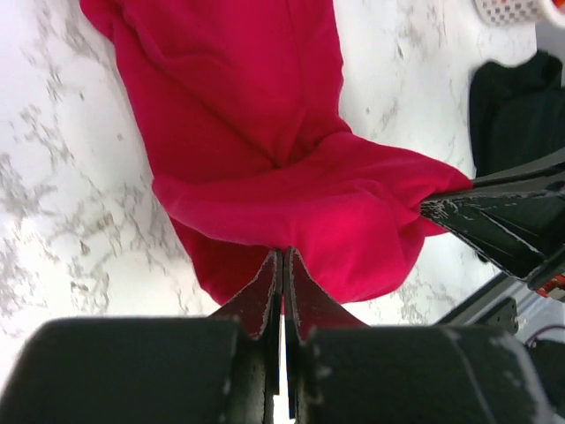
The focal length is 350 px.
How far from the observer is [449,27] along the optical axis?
1.378 feet

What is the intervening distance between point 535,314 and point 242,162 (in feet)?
2.02

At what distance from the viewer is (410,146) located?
415mm

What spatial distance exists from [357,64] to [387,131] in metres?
0.08

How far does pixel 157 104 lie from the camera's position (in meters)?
0.27

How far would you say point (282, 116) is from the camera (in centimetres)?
30.5

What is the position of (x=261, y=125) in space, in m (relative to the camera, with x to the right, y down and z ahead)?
(-0.022, -0.075, 0.296)

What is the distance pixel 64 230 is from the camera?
258 mm

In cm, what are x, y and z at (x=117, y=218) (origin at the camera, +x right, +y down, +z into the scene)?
(-13.5, 0.4, 27.5)

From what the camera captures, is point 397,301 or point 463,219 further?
point 397,301

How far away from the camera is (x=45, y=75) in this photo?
0.24 metres

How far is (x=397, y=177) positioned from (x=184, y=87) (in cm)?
17.7

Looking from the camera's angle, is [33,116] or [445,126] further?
[445,126]

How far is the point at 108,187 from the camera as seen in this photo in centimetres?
26.8

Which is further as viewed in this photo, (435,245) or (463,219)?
(435,245)

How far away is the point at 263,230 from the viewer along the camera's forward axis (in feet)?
0.54

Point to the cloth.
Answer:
[265,132]

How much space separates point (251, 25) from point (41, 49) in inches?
6.17
